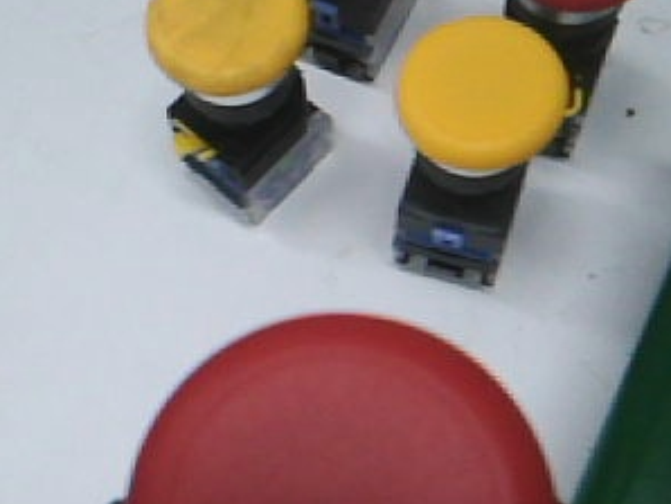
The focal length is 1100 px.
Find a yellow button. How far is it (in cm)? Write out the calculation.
Pixel: (226, 23)
Opposite edges: (147, 22), (307, 22)
Apparent size = 307 - 147 = 160 px
True size: about 3.7 cm
Depth = focal length * true size / apparent size = 1100 * 3.7 / 160 = 25.4 cm
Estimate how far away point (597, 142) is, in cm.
31.9
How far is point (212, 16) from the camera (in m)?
0.25
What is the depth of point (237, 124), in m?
0.28
